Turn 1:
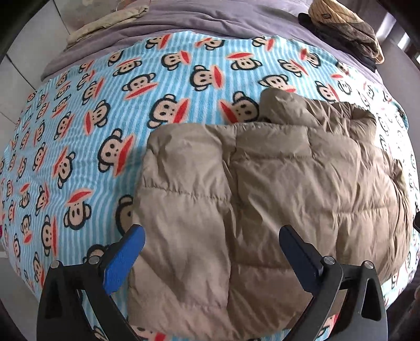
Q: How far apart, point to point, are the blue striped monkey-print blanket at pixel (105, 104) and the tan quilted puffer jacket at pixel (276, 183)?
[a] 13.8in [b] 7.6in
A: a
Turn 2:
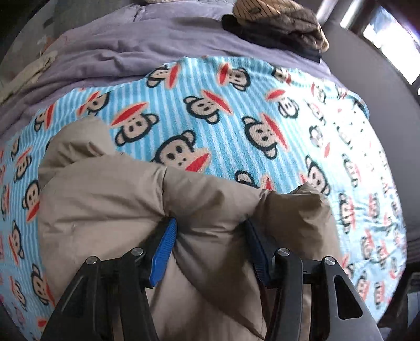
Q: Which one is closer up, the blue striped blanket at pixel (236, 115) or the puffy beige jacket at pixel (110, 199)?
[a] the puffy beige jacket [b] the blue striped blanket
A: a
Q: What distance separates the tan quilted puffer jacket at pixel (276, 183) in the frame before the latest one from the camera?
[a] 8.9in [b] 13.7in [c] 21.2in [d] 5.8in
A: d
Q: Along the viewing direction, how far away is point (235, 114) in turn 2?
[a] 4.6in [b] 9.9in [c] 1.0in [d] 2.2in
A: b
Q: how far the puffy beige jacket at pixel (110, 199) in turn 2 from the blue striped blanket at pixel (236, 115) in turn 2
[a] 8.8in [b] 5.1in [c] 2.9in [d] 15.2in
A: a
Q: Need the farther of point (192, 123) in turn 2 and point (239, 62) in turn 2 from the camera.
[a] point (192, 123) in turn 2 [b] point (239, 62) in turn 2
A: b
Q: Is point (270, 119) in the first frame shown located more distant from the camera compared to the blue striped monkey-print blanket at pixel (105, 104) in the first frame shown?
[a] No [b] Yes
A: a
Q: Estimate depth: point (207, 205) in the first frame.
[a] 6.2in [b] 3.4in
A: a
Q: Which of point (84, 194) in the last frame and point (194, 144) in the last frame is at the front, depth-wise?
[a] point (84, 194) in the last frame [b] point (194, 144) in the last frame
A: a
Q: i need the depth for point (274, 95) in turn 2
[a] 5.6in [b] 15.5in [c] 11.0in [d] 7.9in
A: c
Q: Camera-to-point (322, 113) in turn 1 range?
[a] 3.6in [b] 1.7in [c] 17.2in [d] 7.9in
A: d
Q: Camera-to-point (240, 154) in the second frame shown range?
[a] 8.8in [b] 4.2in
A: a
